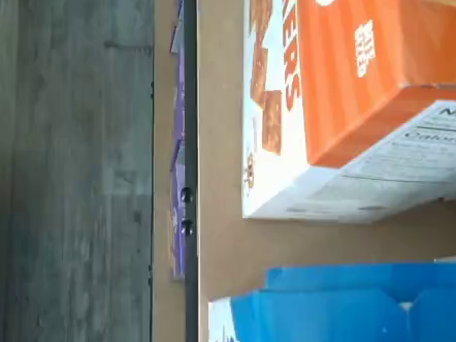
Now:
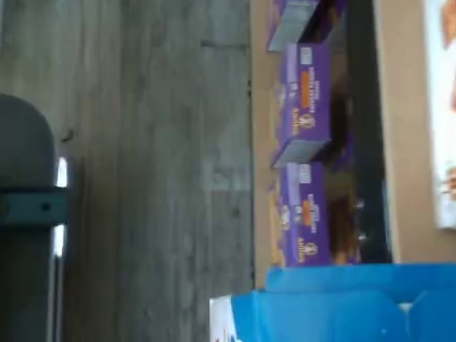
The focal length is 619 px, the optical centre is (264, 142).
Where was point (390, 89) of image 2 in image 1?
[204, 77]
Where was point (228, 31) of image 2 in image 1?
[133, 33]
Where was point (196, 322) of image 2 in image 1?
[91, 332]
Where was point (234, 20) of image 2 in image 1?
[140, 21]
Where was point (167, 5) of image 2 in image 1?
[69, 5]
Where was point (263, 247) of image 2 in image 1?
[161, 252]
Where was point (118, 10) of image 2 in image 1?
[16, 9]
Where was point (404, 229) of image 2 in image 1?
[209, 219]
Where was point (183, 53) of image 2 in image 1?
[85, 54]
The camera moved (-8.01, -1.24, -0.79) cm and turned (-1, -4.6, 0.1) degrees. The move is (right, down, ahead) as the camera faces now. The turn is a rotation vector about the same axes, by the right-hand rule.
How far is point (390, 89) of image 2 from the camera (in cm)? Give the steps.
Match in image 1: (204, 77)
Lens distortion: small
Corrected for the turn = (204, 77) rotated by (1, 4.6, -0.1) degrees = (254, 66)
Disparity in x = 254 − 390 = -136 px
Pixels from centre = 254 − 264 = -10 px
Depth = (focal length × move right − pixels from centre × move ahead) / disparity = (619 × (-8.01) − (-10) × (-0.79)) / (-136) = (-4958.19 − 7.9) / (-136) = -4966.09 / (-136) = 36.5 cm
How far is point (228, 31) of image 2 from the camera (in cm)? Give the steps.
Match in image 1: (133, 33)
Lens distortion: small
Corrected for the turn = (133, 33) rotated by (1, 4.6, -0.1) degrees = (184, 24)
Disparity in x = 184 − 228 = -44 px
Pixels from centre = 184 − 264 = -80 px
Depth = (focal length × move right − pixels from centre × move ahead) / disparity = (619 × (-8.01) − (-80) × (-0.79)) / (-44) = (-4958.19 − 63.2) / (-44) = -5021.39 / (-44) = 114.1 cm
